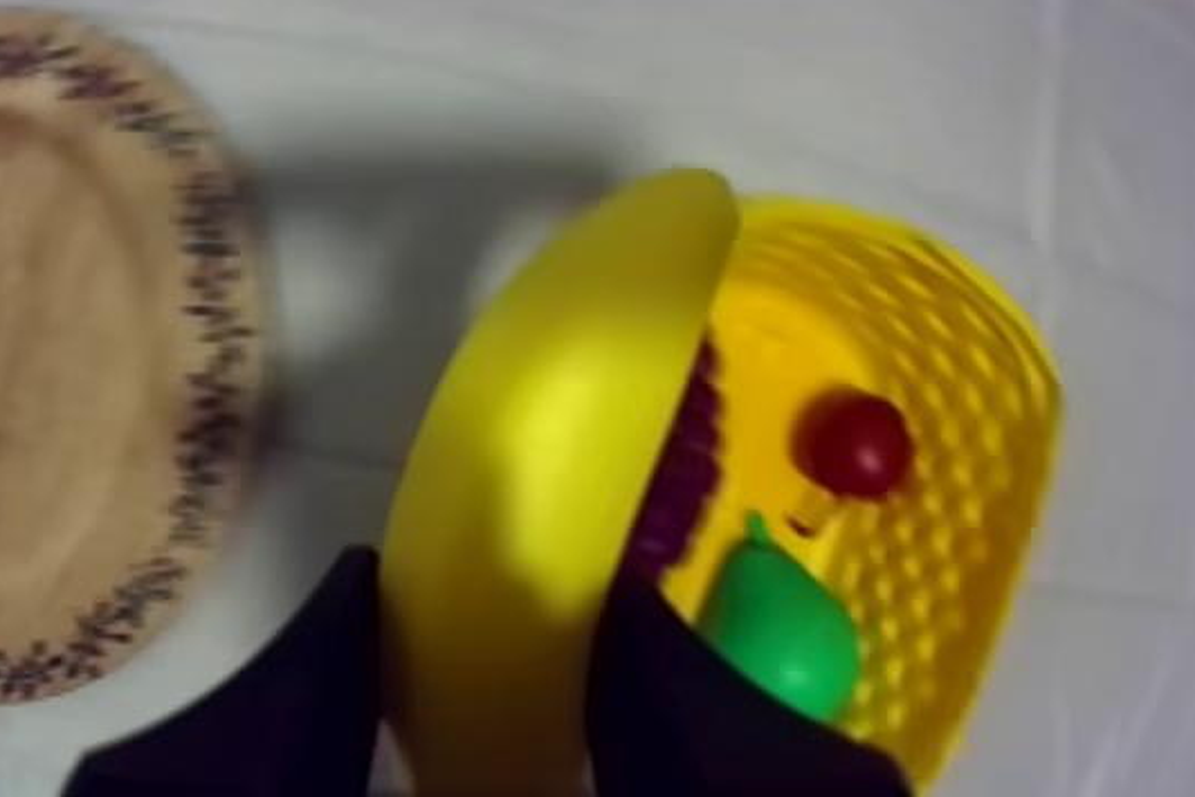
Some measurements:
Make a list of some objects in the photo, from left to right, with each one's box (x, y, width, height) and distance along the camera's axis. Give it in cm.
- yellow plastic basket: [665, 200, 395, 586], 34.7 cm
- green toy pear: [699, 514, 159, 207], 32.0 cm
- red toy cherry: [795, 391, 119, 107], 32.7 cm

